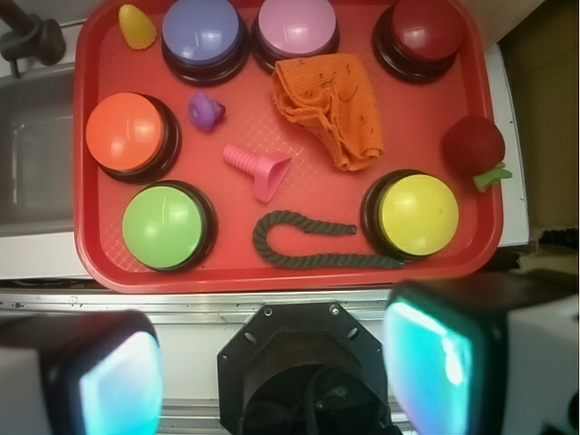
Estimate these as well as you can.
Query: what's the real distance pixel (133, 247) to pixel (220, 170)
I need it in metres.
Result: 0.105 m
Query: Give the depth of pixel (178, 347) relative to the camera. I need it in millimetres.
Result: 277 mm
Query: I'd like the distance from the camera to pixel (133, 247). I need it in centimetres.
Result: 25.5 cm
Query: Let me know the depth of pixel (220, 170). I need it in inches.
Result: 11.3 in
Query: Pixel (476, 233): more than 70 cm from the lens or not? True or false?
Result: false
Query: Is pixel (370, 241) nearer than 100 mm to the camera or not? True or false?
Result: false
